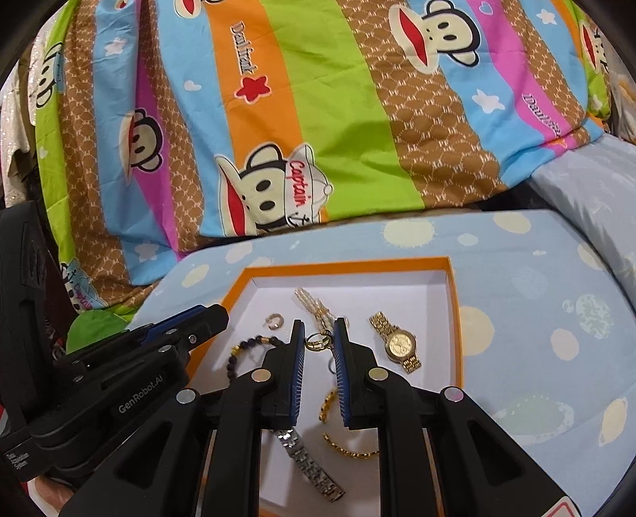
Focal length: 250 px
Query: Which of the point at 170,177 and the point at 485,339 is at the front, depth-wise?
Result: The point at 485,339
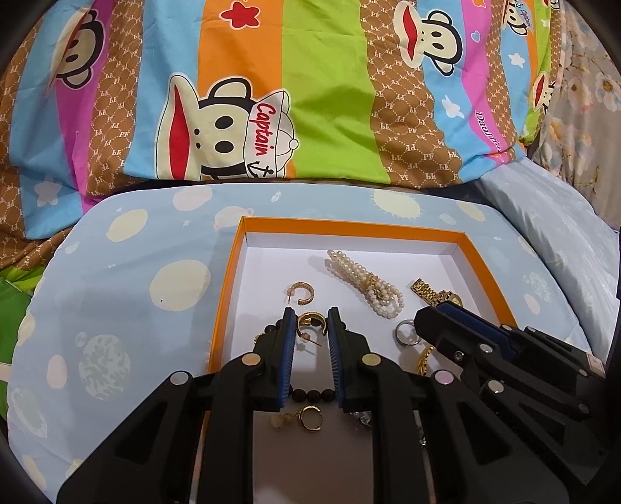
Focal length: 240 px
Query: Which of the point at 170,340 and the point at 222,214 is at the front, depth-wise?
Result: The point at 170,340
